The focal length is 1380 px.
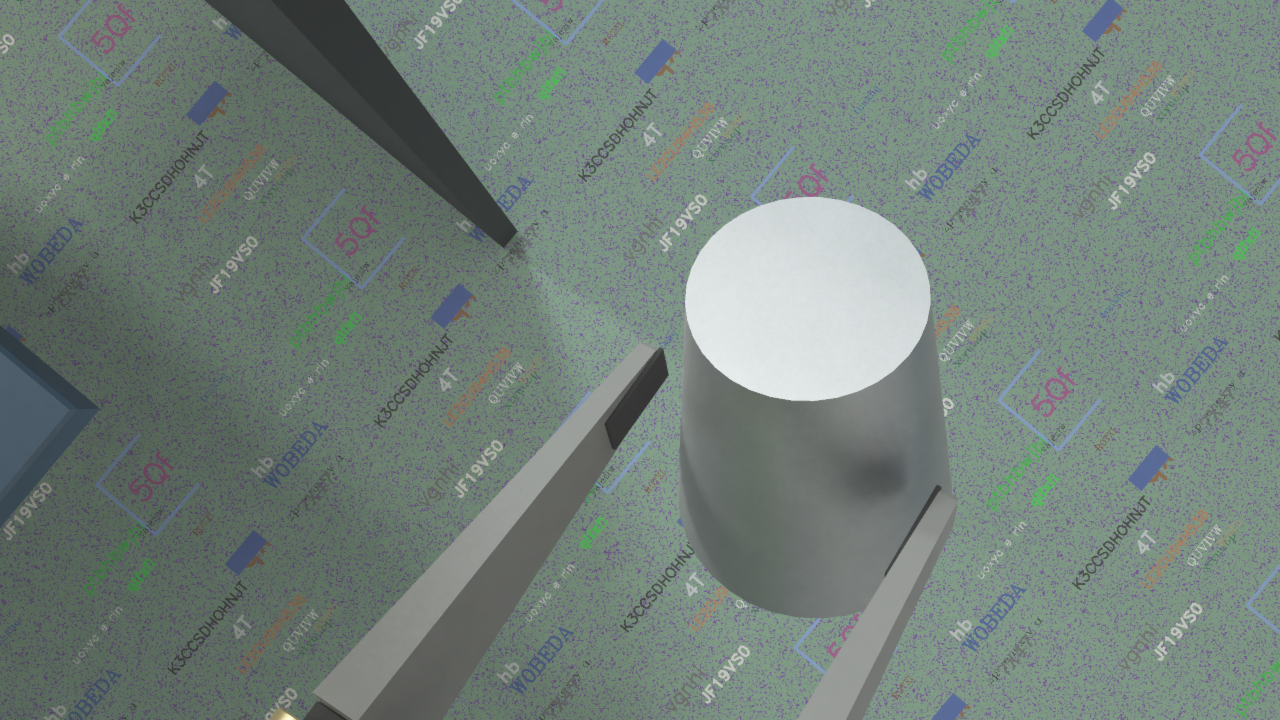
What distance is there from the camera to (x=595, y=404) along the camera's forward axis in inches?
13.04

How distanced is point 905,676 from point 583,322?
1.398 feet

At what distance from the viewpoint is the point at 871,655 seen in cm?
28.9

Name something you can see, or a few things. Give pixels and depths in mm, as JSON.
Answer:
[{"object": "cup", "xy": [808, 405], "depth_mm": 282}]

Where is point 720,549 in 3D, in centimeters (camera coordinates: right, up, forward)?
(2.1, -4.8, 35.1)

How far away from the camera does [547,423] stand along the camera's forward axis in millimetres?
1229

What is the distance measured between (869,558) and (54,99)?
1109 mm

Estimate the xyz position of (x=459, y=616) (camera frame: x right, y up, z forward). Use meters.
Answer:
(-0.041, -0.058, 0.309)

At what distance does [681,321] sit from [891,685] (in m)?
0.374

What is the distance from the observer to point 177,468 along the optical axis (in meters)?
1.229

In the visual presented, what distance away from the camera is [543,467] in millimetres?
321

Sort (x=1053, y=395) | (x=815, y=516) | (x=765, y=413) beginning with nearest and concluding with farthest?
(x=765, y=413) → (x=815, y=516) → (x=1053, y=395)

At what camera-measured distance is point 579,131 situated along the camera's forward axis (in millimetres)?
1236

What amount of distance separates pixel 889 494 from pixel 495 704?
3.164 feet

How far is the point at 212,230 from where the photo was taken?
123.4cm

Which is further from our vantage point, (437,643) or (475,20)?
(475,20)

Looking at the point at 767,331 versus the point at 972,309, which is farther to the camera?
the point at 972,309

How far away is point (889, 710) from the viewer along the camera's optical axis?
122.3cm
